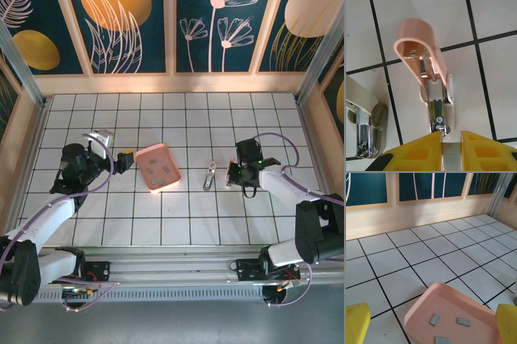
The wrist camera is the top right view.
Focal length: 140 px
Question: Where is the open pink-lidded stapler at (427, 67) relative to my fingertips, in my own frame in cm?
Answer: left 1.7; up 3.9; forward 3.1

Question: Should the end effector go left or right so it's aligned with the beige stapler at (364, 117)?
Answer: left

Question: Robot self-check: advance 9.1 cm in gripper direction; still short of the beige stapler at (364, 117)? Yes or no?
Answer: No

